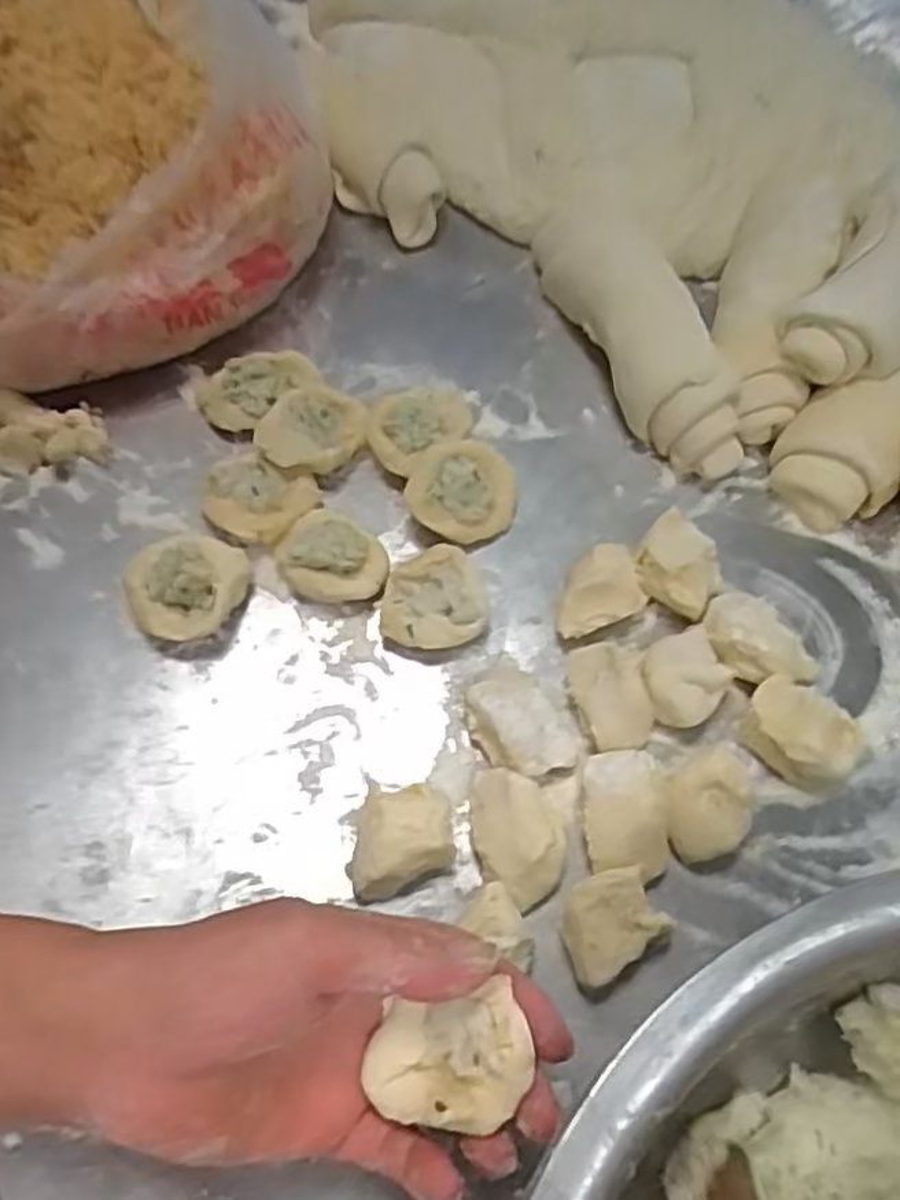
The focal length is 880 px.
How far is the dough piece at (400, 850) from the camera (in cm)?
38.5
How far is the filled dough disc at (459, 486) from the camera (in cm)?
46.7
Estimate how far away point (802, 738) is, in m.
0.401
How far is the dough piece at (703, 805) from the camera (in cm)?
39.6
